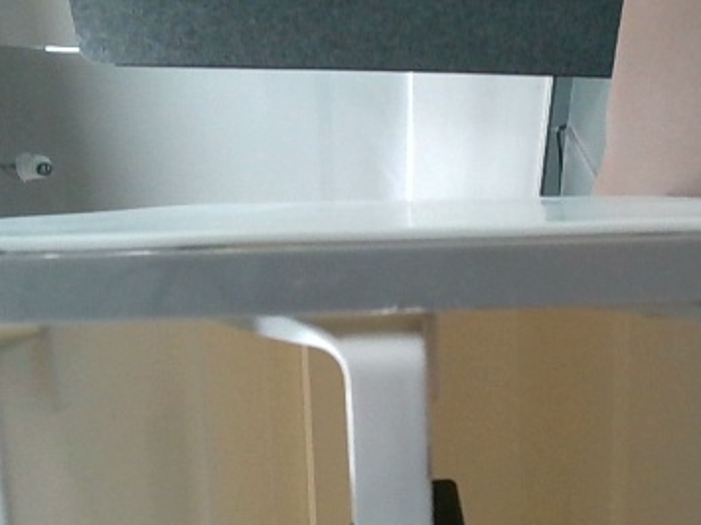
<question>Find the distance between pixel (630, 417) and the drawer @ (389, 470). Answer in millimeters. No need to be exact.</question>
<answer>It's about 179 mm.</answer>
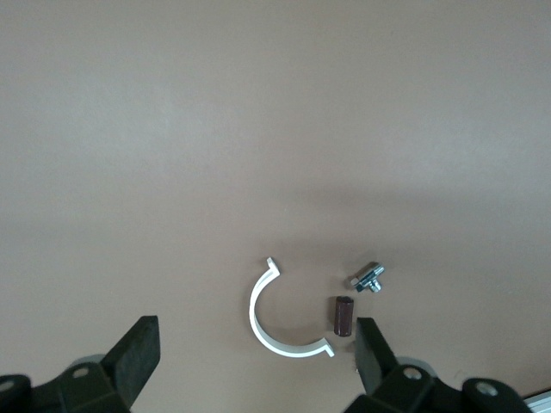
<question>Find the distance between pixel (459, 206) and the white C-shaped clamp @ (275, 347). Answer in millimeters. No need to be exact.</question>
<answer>It's about 391 mm.</answer>
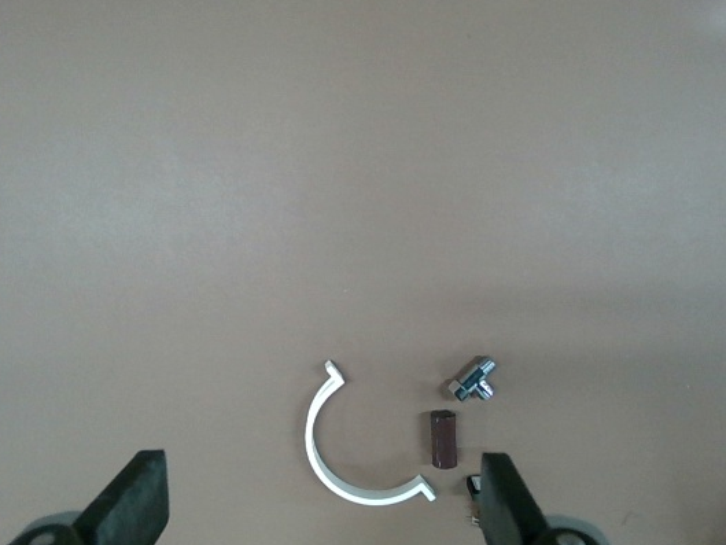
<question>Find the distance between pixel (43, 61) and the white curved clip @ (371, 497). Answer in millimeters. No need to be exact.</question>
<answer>It's about 616 mm.</answer>
